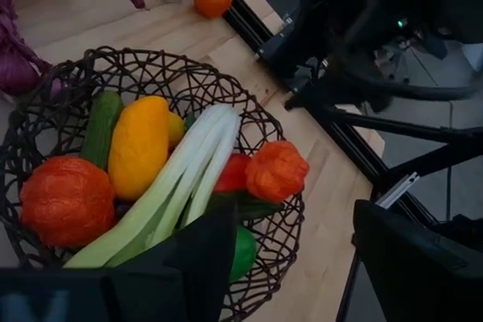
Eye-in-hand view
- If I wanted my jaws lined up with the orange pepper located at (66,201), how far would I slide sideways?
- 6.8 inches to the left
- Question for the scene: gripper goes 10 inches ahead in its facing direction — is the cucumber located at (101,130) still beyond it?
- no
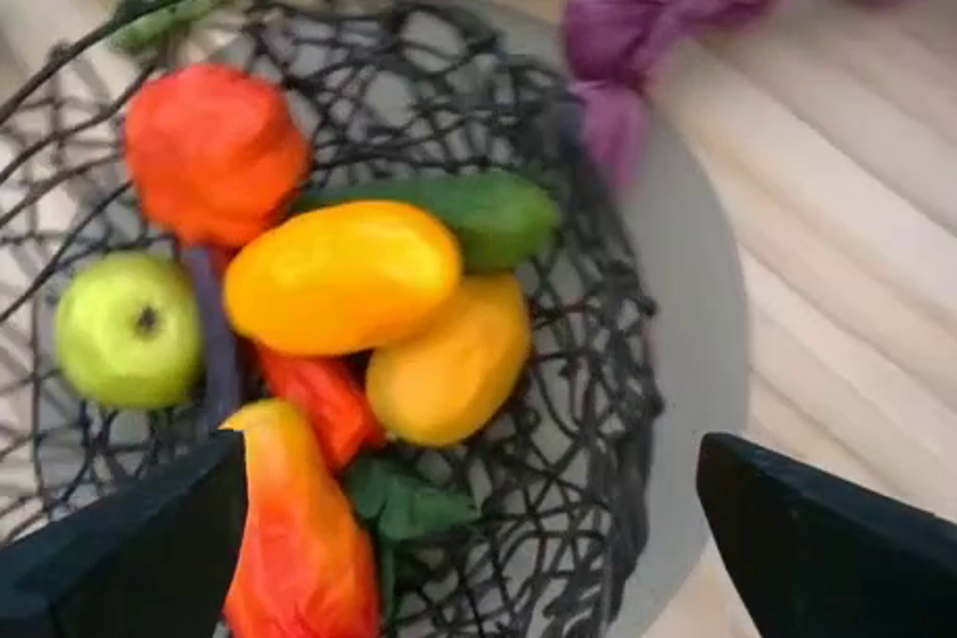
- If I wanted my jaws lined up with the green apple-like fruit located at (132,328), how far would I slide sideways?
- 5.3 inches to the left
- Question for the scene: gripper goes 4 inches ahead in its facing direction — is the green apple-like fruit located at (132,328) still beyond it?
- yes
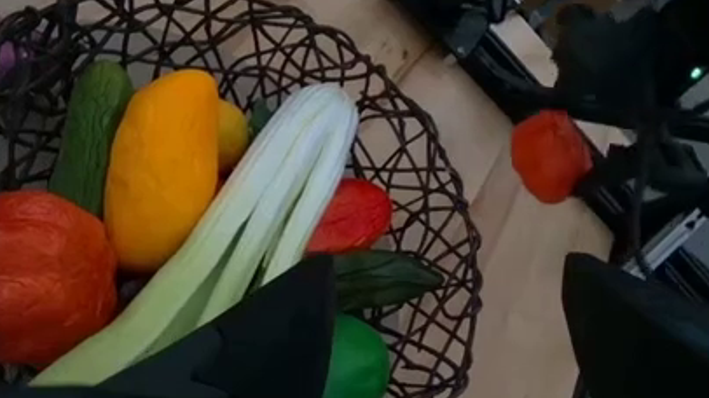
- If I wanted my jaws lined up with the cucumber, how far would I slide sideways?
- 7.3 inches to the left
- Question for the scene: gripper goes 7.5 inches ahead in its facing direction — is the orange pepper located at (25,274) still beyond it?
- no
